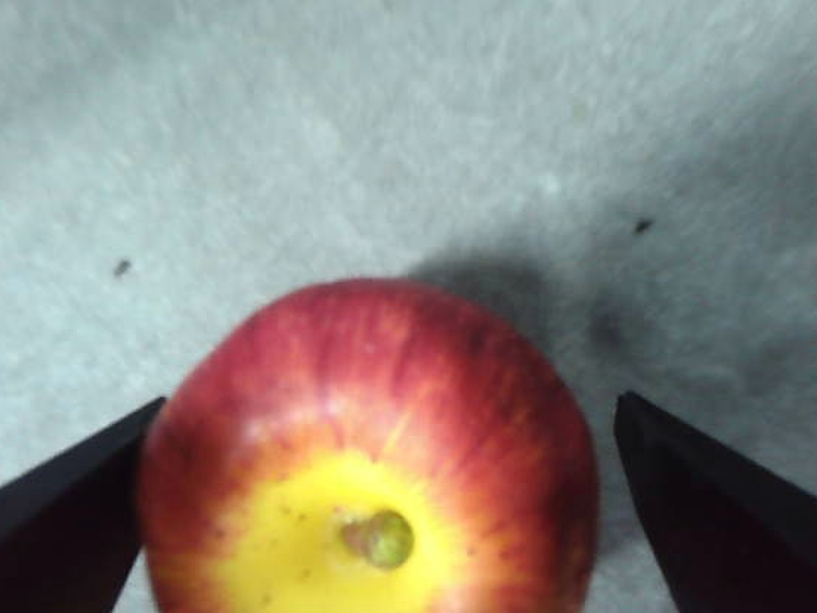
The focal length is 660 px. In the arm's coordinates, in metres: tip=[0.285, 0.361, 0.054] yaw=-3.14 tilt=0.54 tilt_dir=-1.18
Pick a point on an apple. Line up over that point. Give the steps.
Apple: at (371, 452)
Where the gripper would land: (401, 416)
Offset right in the picture ≈ 0.004 m
Offset up in the picture ≈ 0.000 m
Picture right, in the arm's axes = (cos(yaw), sin(yaw)) = (cos(-3.14), sin(-3.14)) = (-1.000, -0.002)
Picture up, in the arm's axes = (-sin(yaw), cos(yaw)) = (0.002, -1.000)
Move = offset right × picture right + offset up × picture up = 0.004 × (-1.000, -0.002) + 0.000 × (0.002, -1.000) = (-0.004, 0.000) m
New position = tip + move = (0.285, 0.361) + (-0.004, 0.000) = (0.281, 0.361) m
Length of the move = √((-0.004)² + 0.000²) = 0.004 m
Lined up to begin with (within 0.02 m)? 0.004 < 0.02, so yes
